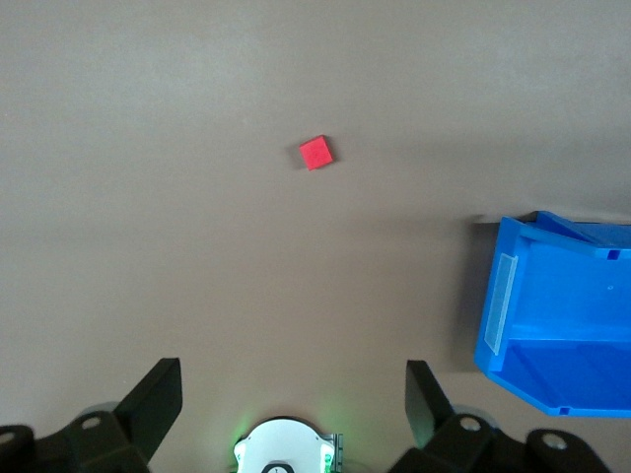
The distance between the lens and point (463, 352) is 62.8 centimetres.
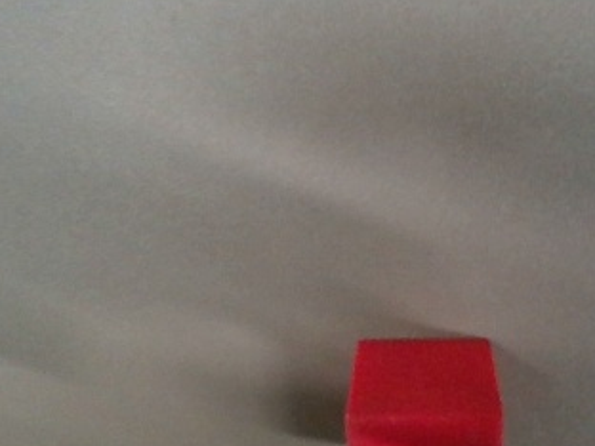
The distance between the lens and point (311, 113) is 16.3 centimetres.
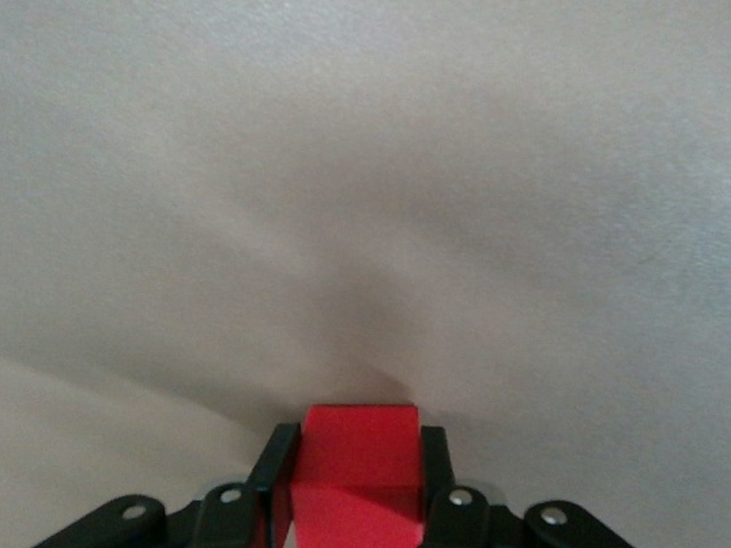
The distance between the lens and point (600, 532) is 10.1 centimetres.
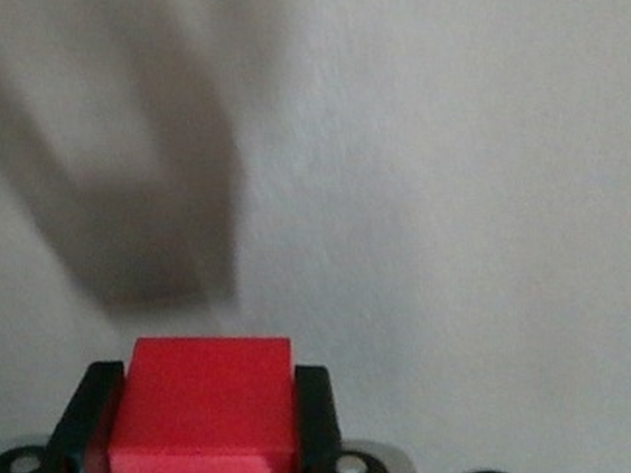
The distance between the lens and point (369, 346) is 23.1 centimetres.
